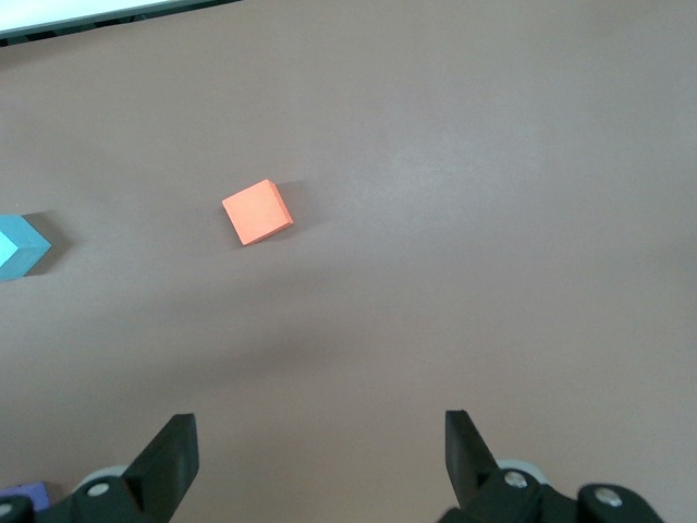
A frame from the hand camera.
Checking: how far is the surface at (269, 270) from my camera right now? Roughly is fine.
0.58 m.
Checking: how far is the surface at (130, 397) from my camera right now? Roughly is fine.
0.59 m.
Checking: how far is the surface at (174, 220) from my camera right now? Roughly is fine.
0.57 m.
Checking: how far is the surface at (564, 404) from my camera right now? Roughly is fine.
0.59 m.
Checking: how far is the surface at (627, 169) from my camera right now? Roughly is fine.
0.56 m.
